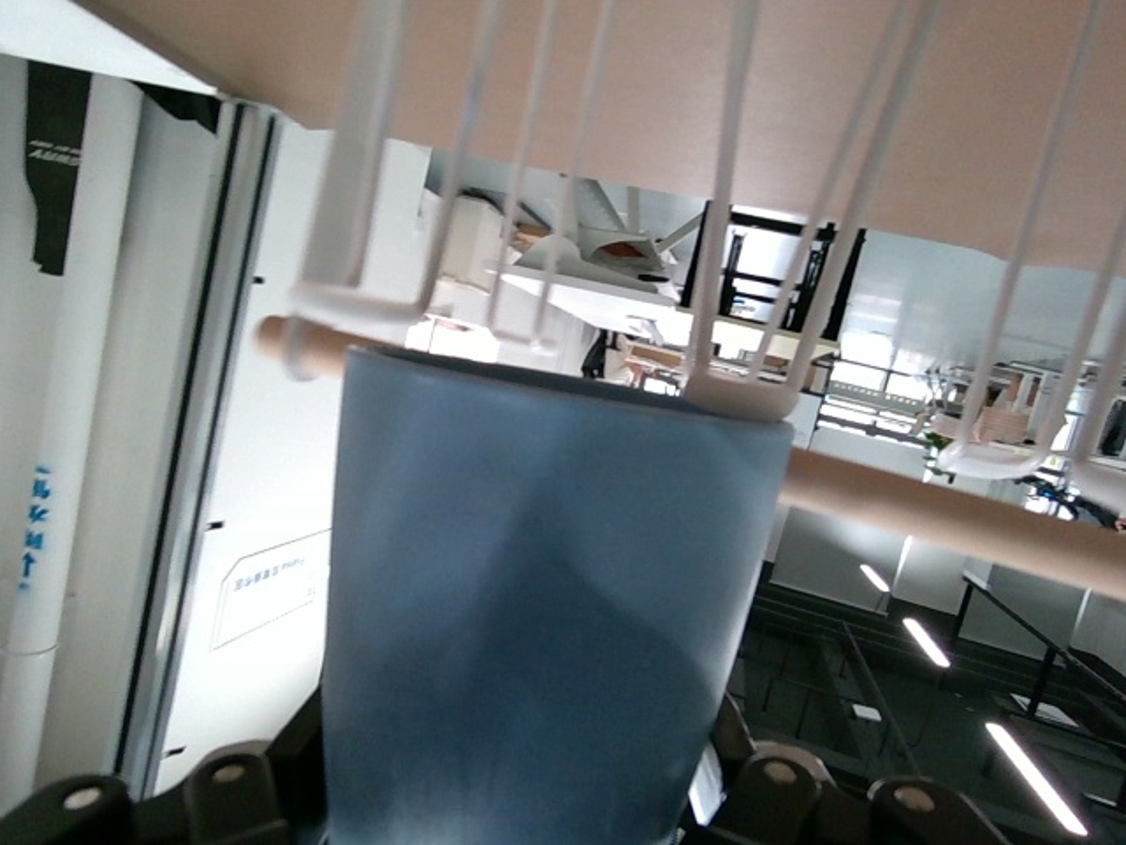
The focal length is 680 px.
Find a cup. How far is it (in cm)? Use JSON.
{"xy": [546, 615], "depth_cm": 8.9}
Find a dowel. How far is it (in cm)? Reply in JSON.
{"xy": [952, 513], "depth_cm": 14.6}
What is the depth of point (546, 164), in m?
0.550
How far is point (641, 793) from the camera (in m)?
0.100
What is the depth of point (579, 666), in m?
0.092
